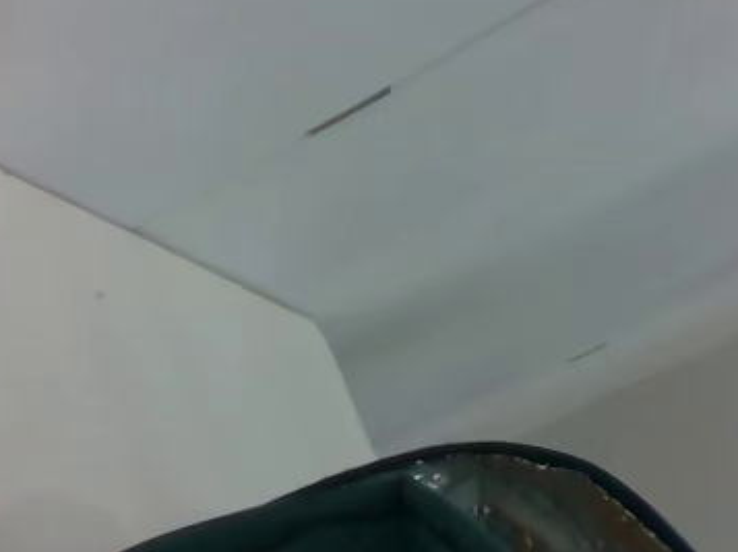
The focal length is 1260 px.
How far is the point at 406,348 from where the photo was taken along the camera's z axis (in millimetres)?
963

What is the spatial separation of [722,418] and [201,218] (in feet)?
3.244

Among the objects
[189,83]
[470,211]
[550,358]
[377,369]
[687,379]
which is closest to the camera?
[189,83]

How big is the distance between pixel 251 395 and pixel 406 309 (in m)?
0.241

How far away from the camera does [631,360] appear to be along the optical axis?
4.365 ft

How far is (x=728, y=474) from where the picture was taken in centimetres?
144.5

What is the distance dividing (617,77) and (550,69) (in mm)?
57

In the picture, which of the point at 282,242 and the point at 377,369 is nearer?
the point at 282,242

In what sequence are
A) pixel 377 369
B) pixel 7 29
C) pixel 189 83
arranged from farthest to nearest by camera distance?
1. pixel 377 369
2. pixel 189 83
3. pixel 7 29

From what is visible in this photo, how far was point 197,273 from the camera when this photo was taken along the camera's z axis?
0.662m

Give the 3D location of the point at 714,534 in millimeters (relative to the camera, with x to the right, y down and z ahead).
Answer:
(396, 297, 1441)

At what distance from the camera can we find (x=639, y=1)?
58.4 cm

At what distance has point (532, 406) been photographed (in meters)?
1.342

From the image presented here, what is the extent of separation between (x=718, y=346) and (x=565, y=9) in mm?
961

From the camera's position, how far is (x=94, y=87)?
1.557 feet

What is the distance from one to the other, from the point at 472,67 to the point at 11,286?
0.233 meters

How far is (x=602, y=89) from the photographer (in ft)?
2.165

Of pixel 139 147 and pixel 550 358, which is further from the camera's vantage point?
pixel 550 358

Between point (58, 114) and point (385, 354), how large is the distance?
0.510m

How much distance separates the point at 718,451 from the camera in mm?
1448

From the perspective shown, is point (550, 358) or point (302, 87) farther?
point (550, 358)

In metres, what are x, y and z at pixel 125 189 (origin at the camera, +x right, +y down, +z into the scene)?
(-0.107, -0.038, 0.556)

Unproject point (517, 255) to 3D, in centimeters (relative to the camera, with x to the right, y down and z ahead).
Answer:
(10.1, -1.4, 85.7)
